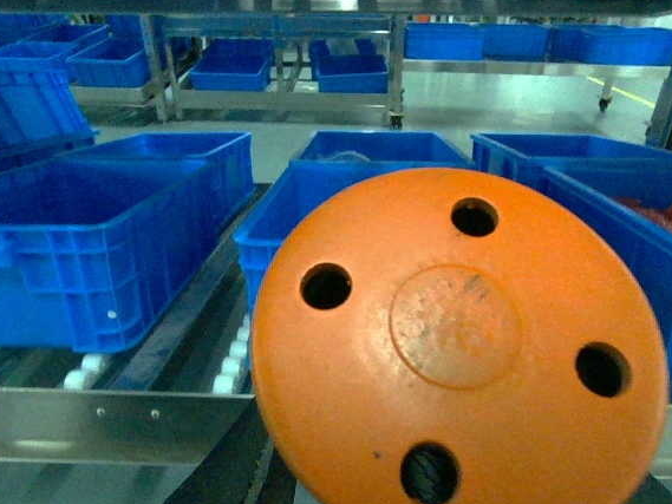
Q1. How far away from the viewer does the spot at (x=494, y=332) sit, in centimeters? Answer in JSON.
A1. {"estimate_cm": 7.7}

Q2. How far away from the viewer does the spot at (x=421, y=341) sit, in centimeters? Answer in JSON.
A2. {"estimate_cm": 7.8}

Q3. How far away from the viewer does the round orange cap @ (x=461, y=360) sit, in centimeters? Answer in JSON.
A3. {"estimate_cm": 7.6}

